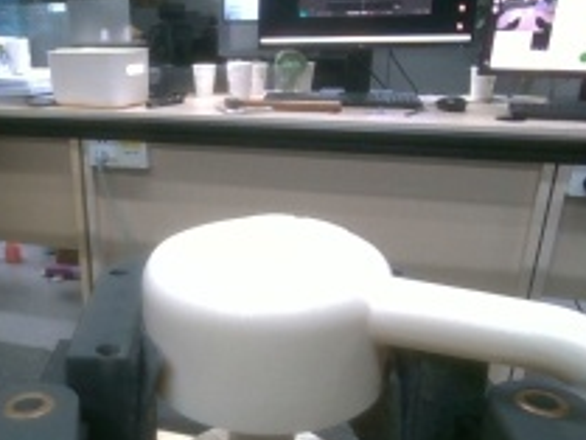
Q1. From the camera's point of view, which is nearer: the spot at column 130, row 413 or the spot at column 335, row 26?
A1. the spot at column 130, row 413

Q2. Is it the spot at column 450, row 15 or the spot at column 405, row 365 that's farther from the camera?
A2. the spot at column 450, row 15

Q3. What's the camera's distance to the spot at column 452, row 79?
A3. about 1.96 meters

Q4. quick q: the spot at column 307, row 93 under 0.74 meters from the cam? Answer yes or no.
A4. no

